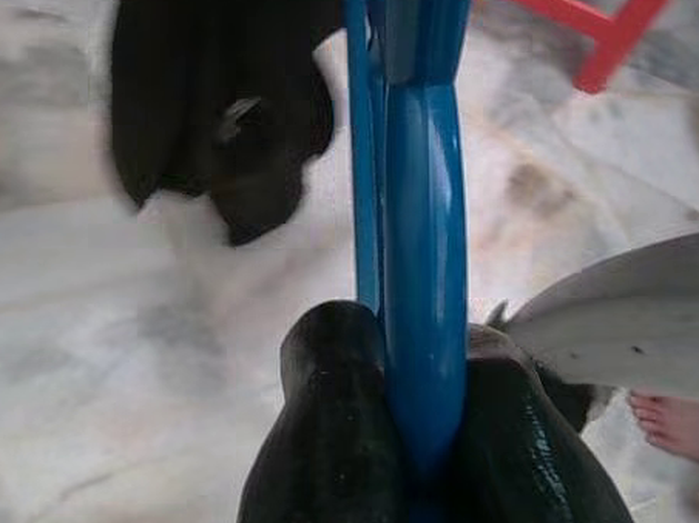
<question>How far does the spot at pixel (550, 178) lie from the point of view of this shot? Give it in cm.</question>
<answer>102.7 cm</answer>
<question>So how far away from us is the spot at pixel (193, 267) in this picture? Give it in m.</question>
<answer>0.809 m</answer>
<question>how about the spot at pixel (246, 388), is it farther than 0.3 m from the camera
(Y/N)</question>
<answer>Y</answer>
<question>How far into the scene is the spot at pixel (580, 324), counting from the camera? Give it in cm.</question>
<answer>35.6 cm</answer>
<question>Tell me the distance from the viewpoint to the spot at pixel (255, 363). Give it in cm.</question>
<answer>77.6 cm</answer>
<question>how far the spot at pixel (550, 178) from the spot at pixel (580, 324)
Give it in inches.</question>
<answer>28.4 in</answer>
